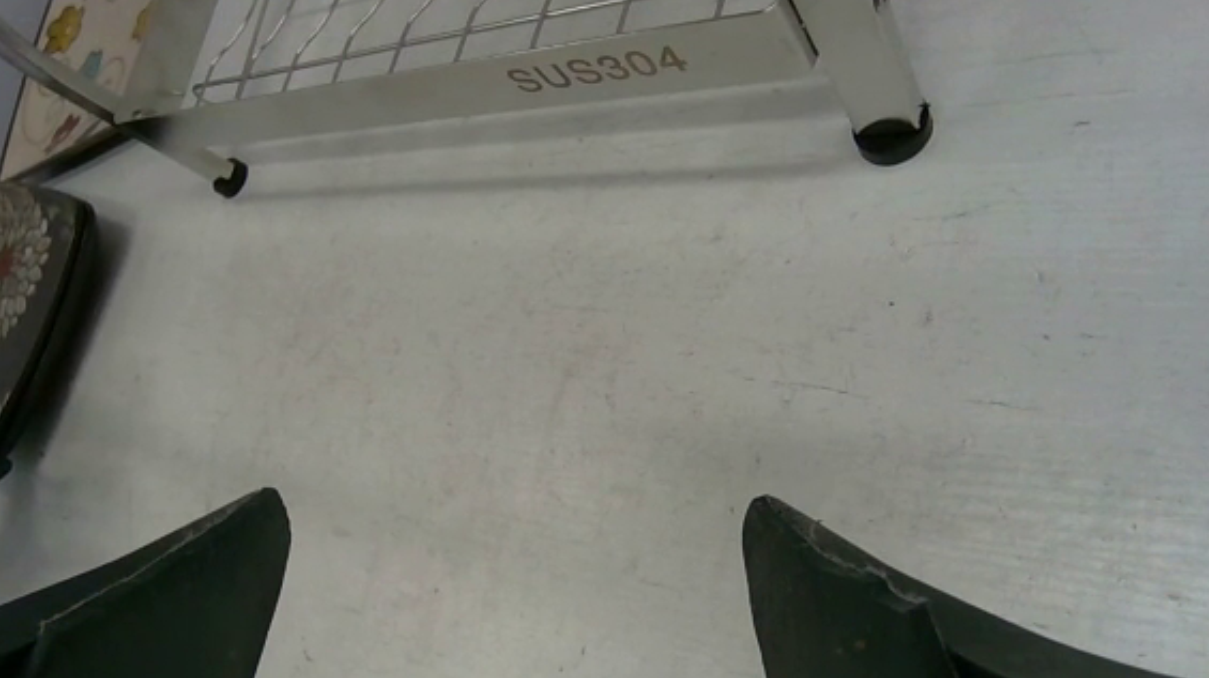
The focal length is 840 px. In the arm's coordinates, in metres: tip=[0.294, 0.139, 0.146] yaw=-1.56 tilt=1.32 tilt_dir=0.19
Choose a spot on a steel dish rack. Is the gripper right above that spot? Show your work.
Steel dish rack: pixel (313, 13)
Going straight down, the gripper lands at: (774, 611)
Error right in the image ~ -0.239 m
Error up in the image ~ 0.363 m
Image right, in the arm's axes = (cos(yaw), sin(yaw)) = (cos(-1.56), sin(-1.56)) = (0.011, -1.000)
Image up, in the arm's axes = (-sin(yaw), cos(yaw)) = (1.000, 0.011)
Move = error right * image right + error up * image up = -0.239 * (0.011, -1.000) + 0.363 * (1.000, 0.011) = (0.360, 0.243) m
New position = tip + move = (0.294, 0.139) + (0.360, 0.243) = (0.654, 0.382) m
Distance to move = sqrt(0.360**2 + 0.243**2) = 0.434 m
Lined up (within 0.02 m)? 0.434 >= 0.02, so no
